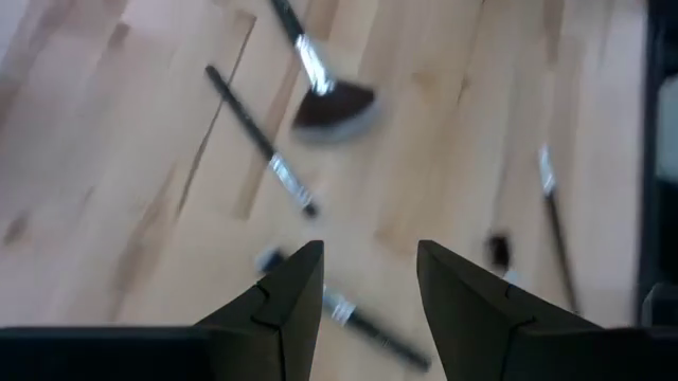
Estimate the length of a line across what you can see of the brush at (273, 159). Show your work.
Actual span: about 13.3 cm
Edges: (206, 69), (316, 216)
Span in pixels = sqrt((316 - 206)^2 + (216 - 69)^2) = 184 px
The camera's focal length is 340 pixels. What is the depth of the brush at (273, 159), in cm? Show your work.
Distance = focal length * actual span / span in pixels = 340 * 13.3 / 184 = 24.6 cm
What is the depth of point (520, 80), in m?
0.30
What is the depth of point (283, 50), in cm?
26.3
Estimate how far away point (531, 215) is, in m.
0.28
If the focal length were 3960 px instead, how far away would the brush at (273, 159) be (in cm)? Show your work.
Distance = focal length * actual span / span in pixels = 3960 * 13.3 / 184 = 286.2 cm
